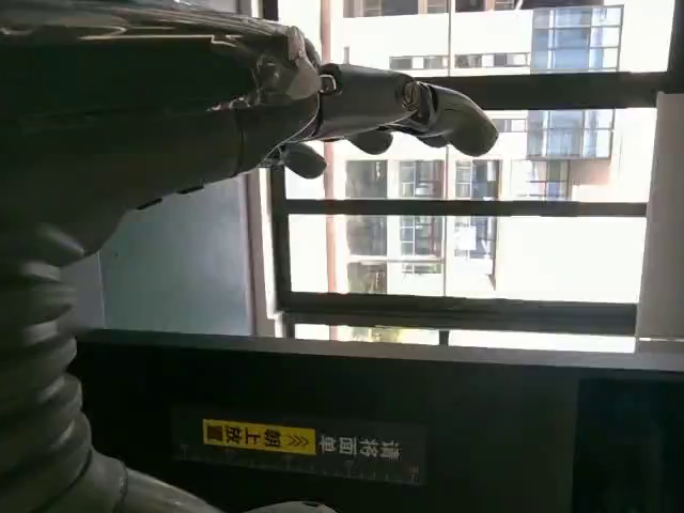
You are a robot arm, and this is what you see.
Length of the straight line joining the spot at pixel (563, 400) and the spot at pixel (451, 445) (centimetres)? Around 7.8 cm
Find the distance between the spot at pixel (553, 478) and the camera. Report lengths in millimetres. Around 276 mm
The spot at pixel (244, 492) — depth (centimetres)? Around 34.4 cm
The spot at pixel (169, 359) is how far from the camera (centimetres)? Around 35.8 cm
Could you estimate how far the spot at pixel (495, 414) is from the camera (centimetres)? Around 28.5 cm
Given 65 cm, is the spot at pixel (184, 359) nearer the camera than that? Yes
